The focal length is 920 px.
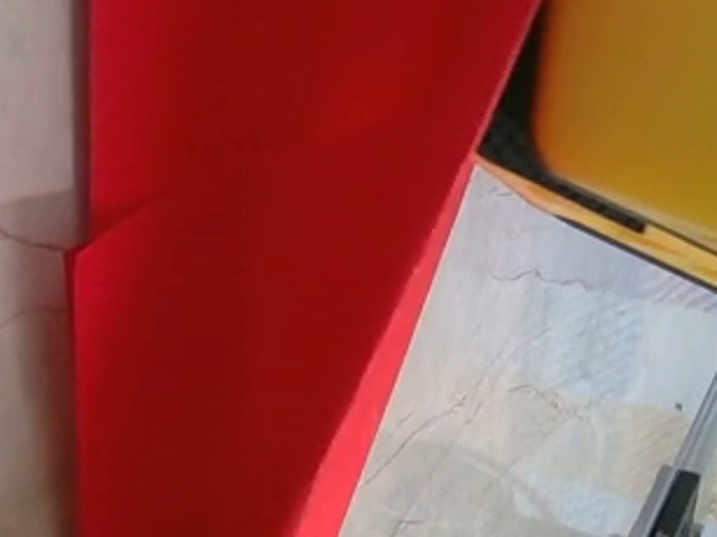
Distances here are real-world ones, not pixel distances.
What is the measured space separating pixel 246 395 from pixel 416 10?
0.032 meters

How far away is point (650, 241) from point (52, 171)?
6.5 centimetres

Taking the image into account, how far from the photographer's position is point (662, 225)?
0.228ft

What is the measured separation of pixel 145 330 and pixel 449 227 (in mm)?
77

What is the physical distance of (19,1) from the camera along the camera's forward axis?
62 mm

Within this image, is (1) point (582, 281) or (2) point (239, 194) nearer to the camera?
(2) point (239, 194)

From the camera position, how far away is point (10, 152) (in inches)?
2.47

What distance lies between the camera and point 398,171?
0.067 metres

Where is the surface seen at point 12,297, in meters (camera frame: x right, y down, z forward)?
(-0.025, 0.002, 0.065)

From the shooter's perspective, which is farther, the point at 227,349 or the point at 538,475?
the point at 538,475

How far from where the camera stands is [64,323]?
0.230 ft

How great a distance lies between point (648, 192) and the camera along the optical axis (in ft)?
0.220

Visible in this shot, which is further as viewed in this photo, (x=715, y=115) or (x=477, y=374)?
(x=477, y=374)

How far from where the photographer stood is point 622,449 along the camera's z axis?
33.2 centimetres

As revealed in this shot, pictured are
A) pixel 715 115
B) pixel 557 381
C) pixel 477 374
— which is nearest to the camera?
pixel 715 115

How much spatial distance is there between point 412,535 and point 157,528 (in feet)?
0.275

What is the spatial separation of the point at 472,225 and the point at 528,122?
81 mm

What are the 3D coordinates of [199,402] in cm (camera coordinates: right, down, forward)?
(-1.3, 1.1, 7.5)

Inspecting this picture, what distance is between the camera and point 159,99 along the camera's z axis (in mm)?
69

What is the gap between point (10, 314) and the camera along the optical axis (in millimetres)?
65

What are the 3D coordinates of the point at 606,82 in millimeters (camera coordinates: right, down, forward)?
(17, -13, 67)

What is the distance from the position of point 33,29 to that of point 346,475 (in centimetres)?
7.8

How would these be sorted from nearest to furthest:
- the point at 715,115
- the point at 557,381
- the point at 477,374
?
the point at 715,115 < the point at 477,374 < the point at 557,381
